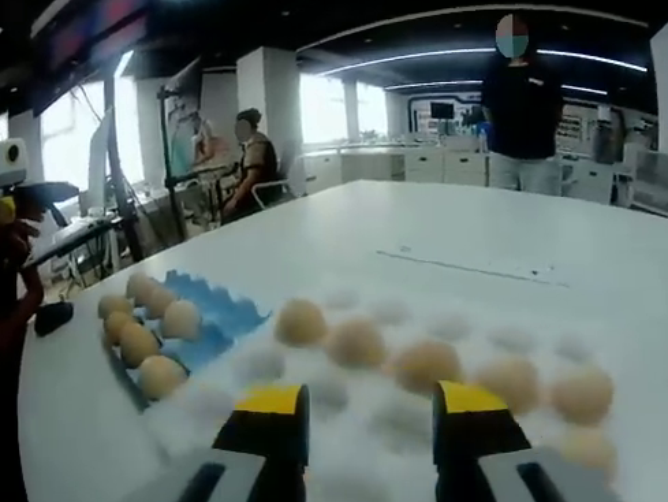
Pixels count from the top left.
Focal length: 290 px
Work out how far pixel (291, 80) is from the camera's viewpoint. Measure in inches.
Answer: Estimated at 159.4 in.
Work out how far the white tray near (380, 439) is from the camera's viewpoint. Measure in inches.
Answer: Estimated at 5.1 in.
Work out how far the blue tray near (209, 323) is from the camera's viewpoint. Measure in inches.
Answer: Estimated at 9.6 in.
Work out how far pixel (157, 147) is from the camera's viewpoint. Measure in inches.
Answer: Estimated at 146.6 in.
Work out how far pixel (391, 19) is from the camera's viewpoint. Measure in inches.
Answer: Estimated at 117.1 in.
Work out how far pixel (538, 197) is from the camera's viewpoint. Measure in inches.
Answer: Estimated at 26.2 in.
